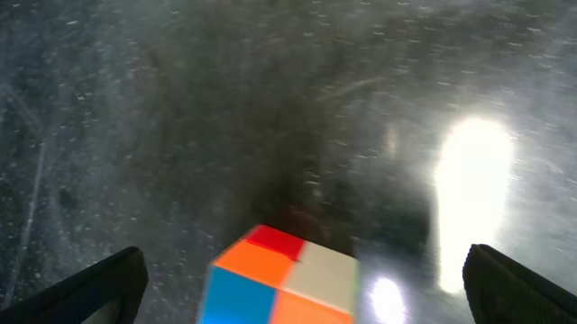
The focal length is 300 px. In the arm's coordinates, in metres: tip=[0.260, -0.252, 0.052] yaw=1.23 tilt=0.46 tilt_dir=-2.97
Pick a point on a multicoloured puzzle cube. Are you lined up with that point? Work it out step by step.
Multicoloured puzzle cube: pixel (283, 280)
Going straight down, the gripper lands at: (312, 226)
Offset right in the image ≈ -0.003 m
Offset up in the image ≈ -0.009 m
Image right, in the arm's axes = (cos(yaw), sin(yaw)) = (cos(1.23), sin(1.23)) = (0.334, 0.942)
Image up, in the arm's axes = (-sin(yaw), cos(yaw)) = (-0.942, 0.334)
Move = offset right × image right + offset up × image up = -0.003 × (0.334, 0.942) + (-0.009) × (-0.942, 0.334) = (0.007, -0.006) m
Goal = tip + move = (0.260, -0.252) + (0.007, -0.006) = (0.267, -0.258) m
Length of the move = √(0.007² + (-0.006)²) = 0.009 m
Lined up (within 0.02 m)? 0.009 < 0.02, so yes
